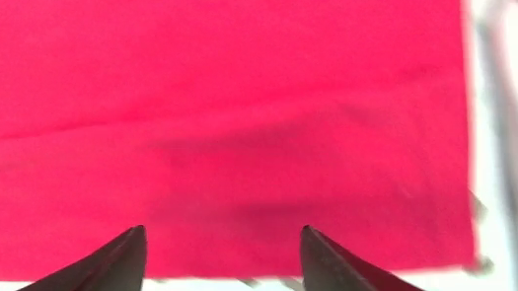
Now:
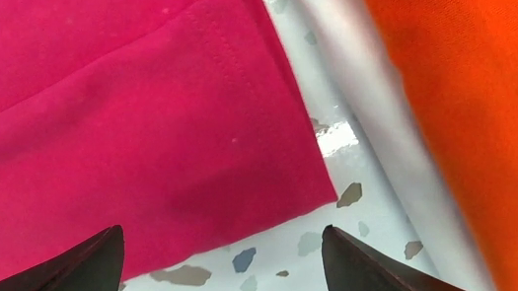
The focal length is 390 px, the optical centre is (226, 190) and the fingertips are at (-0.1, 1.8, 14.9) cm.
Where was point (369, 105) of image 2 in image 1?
out of view
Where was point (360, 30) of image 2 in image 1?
out of view
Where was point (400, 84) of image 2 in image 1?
out of view
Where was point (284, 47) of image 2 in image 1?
[475, 133]
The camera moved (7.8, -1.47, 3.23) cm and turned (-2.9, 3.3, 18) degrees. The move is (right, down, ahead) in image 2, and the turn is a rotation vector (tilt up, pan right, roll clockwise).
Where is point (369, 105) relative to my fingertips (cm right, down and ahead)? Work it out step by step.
Same point in image 1: out of view, so can't triangulate
Depth by eye ≈ 15.2 cm
Right of the camera = (x - centre x) · depth / focal length = (369 - 226) · 15.2 / 390 = 5.6 cm
Down from the camera = (y - centre y) · depth / focal length = (105 - 190) · 15.2 / 390 = -3.3 cm
Offset = (right, down, depth) - fingertips = (5.6, -3.3, 15.2) - (-0.1, 1.8, 14.9) = (5.7, -5.1, 0.3) cm
Between the fingers? no
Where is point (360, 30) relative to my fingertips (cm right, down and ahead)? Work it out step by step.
Same point in image 1: out of view, so can't triangulate
Depth by eye ≈ 14.0 cm
Right of the camera = (x - centre x) · depth / focal length = (360 - 226) · 14.0 / 390 = 4.8 cm
Down from the camera = (y - centre y) · depth / focal length = (30 - 190) · 14.0 / 390 = -5.7 cm
Offset = (right, down, depth) - fingertips = (4.8, -5.7, 14.0) - (-0.1, 1.8, 14.9) = (4.9, -7.5, -0.9) cm
Between the fingers? no
